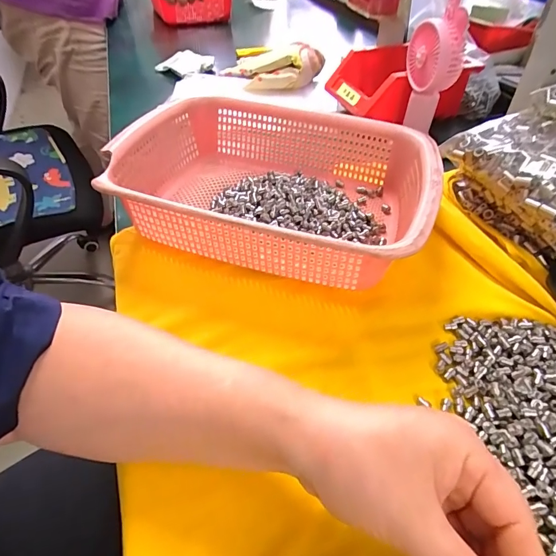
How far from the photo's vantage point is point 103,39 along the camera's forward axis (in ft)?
3.127

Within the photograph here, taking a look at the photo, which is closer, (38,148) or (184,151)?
(184,151)

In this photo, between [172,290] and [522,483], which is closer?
[522,483]

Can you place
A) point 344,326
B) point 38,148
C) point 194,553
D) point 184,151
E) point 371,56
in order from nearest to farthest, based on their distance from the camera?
point 194,553 < point 344,326 < point 184,151 < point 371,56 < point 38,148

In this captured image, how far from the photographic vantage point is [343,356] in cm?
31.4

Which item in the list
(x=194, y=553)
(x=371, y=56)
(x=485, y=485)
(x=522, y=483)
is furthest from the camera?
(x=371, y=56)

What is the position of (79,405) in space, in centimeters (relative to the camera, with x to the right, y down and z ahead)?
(-11.1, 7.1, 22.1)

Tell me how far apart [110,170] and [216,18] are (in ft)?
2.730

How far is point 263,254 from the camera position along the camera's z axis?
33.2cm

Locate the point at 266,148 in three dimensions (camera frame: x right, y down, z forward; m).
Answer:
(-0.014, -0.157, 0.480)

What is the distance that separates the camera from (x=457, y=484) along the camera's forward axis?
0.169 m

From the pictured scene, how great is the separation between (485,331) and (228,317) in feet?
0.692

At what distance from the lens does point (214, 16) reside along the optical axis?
0.972m

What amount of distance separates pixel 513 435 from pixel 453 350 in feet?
0.237

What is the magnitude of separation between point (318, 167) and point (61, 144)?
103.2cm

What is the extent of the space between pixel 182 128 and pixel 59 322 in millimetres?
295

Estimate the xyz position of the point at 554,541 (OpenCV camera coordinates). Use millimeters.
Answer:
(155, 148, 223)

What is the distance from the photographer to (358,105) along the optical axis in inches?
21.72

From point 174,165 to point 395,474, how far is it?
0.398 meters

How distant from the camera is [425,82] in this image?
47.9 cm

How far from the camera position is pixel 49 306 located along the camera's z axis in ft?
0.800

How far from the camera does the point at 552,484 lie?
0.239 meters

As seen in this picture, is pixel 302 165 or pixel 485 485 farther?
pixel 302 165
